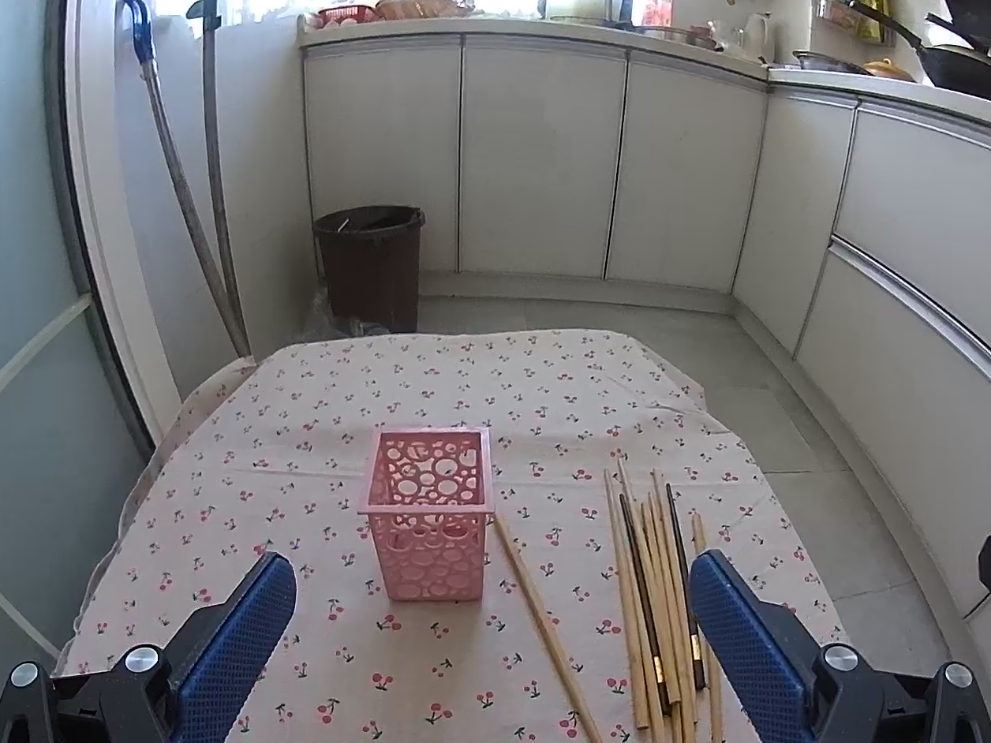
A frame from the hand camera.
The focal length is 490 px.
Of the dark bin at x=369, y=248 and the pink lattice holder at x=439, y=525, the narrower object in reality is the pink lattice holder.
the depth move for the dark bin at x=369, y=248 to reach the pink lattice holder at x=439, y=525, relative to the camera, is closer
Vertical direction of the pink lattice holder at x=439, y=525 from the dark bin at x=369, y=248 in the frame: down
